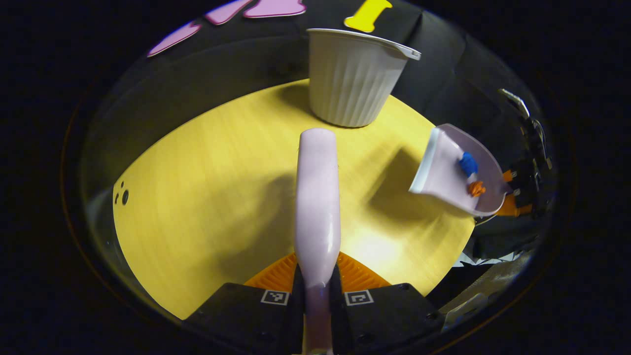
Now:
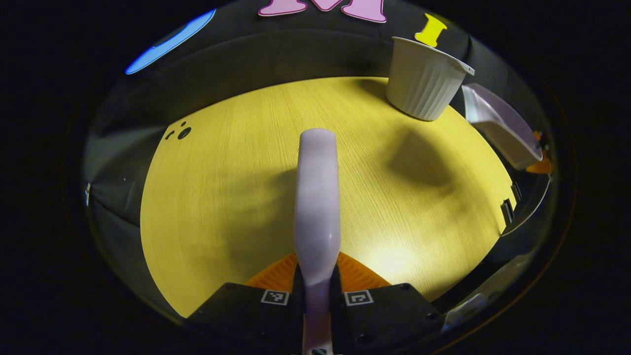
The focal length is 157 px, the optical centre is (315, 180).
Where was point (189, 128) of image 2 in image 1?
[127, 190]
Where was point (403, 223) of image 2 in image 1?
hidden
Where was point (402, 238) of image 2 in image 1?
hidden
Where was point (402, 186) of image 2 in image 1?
hidden
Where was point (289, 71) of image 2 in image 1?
[197, 103]
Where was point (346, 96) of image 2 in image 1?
[261, 117]
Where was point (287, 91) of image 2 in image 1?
[200, 126]
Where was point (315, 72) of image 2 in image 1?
[225, 94]
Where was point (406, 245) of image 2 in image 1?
hidden
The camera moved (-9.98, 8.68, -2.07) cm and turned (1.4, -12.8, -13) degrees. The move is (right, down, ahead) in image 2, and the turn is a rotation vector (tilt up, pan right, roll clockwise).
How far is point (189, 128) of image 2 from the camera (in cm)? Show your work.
Match in image 1: (127, 190)
Lens distortion: too large to triangulate
Estimated depth ≈ 32.4 cm
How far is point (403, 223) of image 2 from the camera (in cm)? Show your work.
Match in image 1: hidden, so can't triangulate
Estimated depth ≈ 22.4 cm
